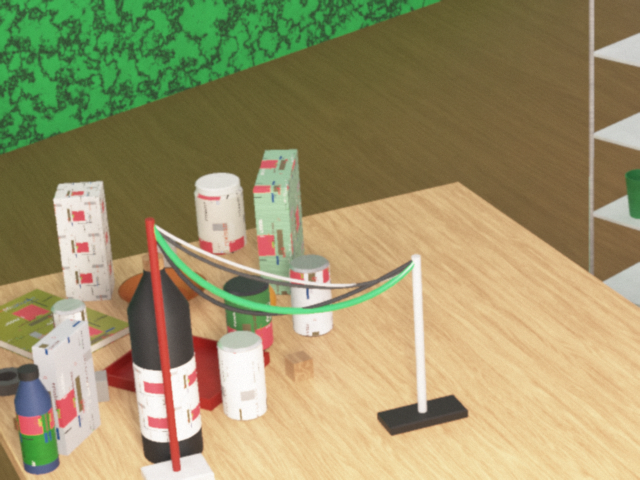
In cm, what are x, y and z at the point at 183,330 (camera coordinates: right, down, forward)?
(-19.1, 12.6, 244.2)

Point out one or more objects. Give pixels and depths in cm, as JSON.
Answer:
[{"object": "bottle", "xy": [153, 371], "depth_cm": 244.9}, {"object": "box", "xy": [69, 382], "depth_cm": 253.4}]

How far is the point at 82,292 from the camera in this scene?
9.913 ft

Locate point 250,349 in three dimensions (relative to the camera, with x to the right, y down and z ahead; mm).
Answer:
(-102, 161, 2569)

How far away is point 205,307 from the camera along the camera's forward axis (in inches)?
117.27

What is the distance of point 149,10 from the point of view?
6.04m

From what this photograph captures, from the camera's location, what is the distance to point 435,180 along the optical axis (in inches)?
209.60

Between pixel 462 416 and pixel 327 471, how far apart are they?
23.6 cm

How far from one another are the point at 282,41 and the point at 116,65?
2.536ft

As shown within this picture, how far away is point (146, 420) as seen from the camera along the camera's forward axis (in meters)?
2.49

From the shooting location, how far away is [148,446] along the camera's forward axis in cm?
251.3

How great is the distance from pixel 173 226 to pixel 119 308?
2135 mm

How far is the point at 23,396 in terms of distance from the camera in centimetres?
246.7

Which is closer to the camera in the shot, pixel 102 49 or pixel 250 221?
pixel 250 221

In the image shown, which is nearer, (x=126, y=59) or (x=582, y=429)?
(x=582, y=429)

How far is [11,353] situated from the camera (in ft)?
9.40

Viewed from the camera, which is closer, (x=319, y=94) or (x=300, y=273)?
(x=300, y=273)

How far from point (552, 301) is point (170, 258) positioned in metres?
0.83
